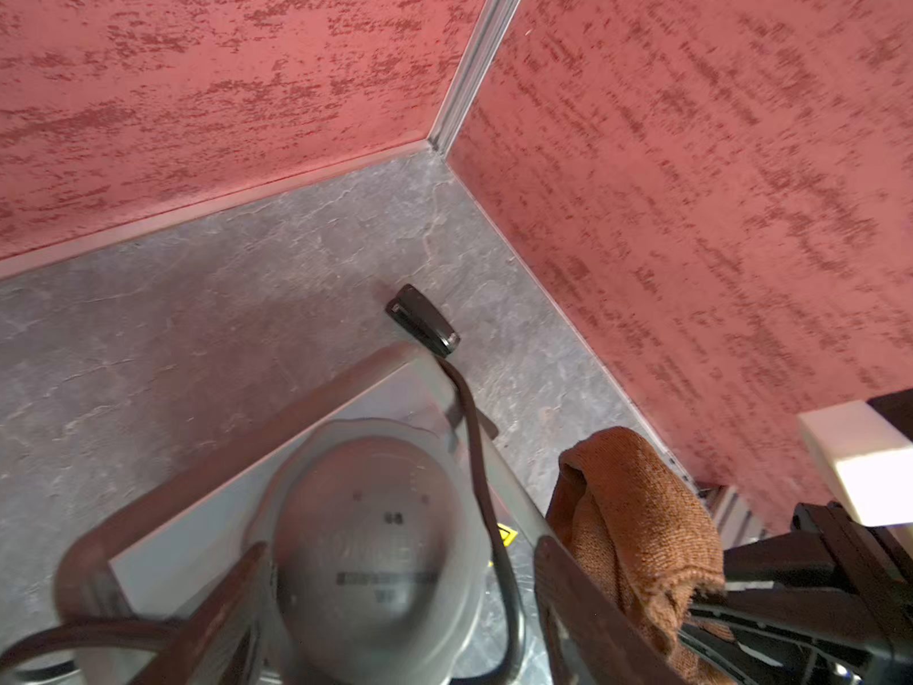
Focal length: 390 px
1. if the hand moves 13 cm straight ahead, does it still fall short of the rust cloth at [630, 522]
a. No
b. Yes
a.
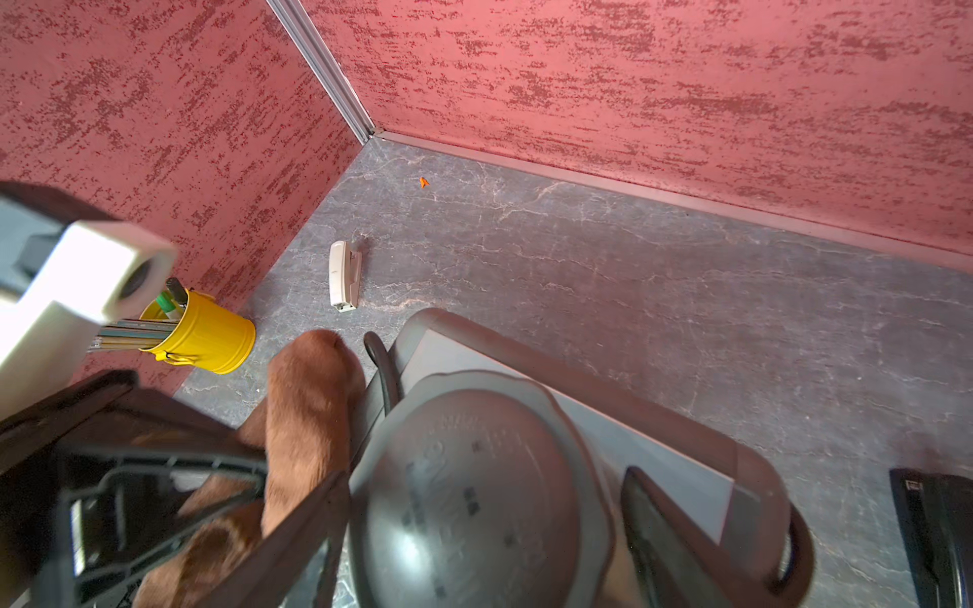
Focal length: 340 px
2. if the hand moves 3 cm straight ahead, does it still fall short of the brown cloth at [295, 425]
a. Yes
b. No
a.
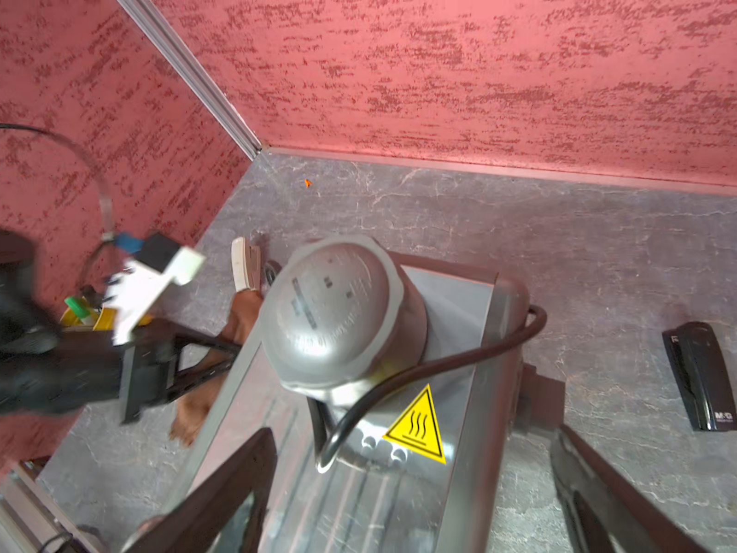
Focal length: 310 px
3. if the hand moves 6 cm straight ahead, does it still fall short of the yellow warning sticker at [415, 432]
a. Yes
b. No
b.
